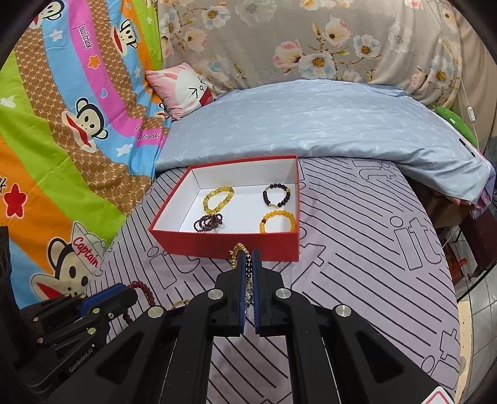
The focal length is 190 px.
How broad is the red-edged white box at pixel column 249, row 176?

The real width of the red-edged white box at pixel column 249, row 176 is roughly 24.6 centimeters.

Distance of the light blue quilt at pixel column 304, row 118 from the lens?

The depth of the light blue quilt at pixel column 304, row 118 is 55.5 centimeters.

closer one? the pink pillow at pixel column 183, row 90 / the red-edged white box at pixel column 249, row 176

Of the pink pillow at pixel column 183, row 90 and the red-edged white box at pixel column 249, row 176, the lower depth value goes to the red-edged white box.

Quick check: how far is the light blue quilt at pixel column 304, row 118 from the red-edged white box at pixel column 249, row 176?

The direct distance between the light blue quilt at pixel column 304, row 118 and the red-edged white box at pixel column 249, row 176 works out to 32.9 centimeters.

